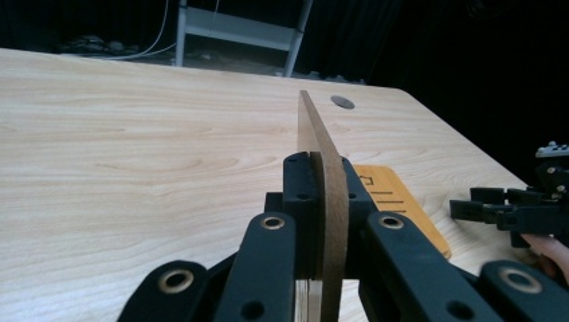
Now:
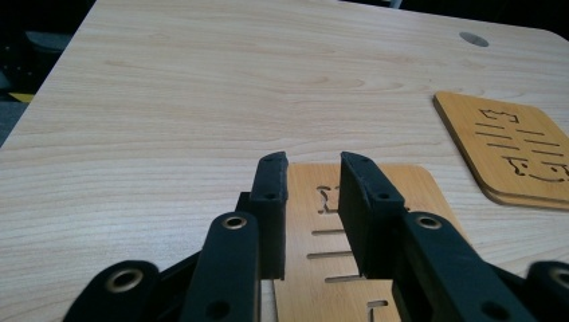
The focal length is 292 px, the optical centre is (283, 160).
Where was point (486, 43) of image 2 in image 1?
[352, 105]
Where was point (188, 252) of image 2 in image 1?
out of view
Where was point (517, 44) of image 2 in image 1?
[377, 104]
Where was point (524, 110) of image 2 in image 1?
[377, 171]
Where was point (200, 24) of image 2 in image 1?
[60, 110]
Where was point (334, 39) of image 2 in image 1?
[213, 115]
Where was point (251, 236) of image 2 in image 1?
on the gripper
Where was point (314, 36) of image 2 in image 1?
[192, 114]
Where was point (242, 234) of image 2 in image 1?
on the gripper
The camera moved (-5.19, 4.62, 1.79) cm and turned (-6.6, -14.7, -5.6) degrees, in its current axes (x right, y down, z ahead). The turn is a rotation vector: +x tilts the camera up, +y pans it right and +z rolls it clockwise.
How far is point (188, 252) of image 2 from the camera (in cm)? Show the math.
Match in image 1: out of view, so can't triangulate
Depth by eye ≈ 16.4 cm
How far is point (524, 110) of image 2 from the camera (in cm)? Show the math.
Match in image 1: (377, 171)
Lens distortion: small
Corrected for the turn = (377, 171) rotated by (6.6, 14.7, 5.6) degrees = (469, 151)
Parallax in x = 469 - 524 = -55 px
Pixels from centre = 469 - 283 = 186 px
Depth = (focal length × move right - pixels from centre × move ahead) / parallax = (292 × (-5.19) - 186 × 1.79) / (-55) = (-1515.48 - 332.94) / (-55) = -1848.42 / (-55) = 33.6 cm
